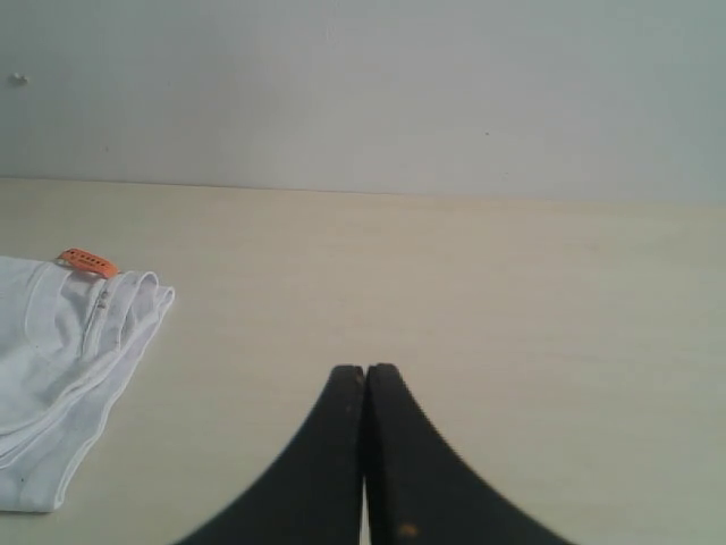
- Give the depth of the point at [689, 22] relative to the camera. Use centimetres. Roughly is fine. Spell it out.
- Fifty-four centimetres.
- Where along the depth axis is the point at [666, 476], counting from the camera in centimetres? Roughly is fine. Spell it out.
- Thirty-four centimetres.
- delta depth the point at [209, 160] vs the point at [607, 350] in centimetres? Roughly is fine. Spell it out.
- Twenty-four centimetres.
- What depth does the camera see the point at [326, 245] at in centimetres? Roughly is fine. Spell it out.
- Fifty-seven centimetres.
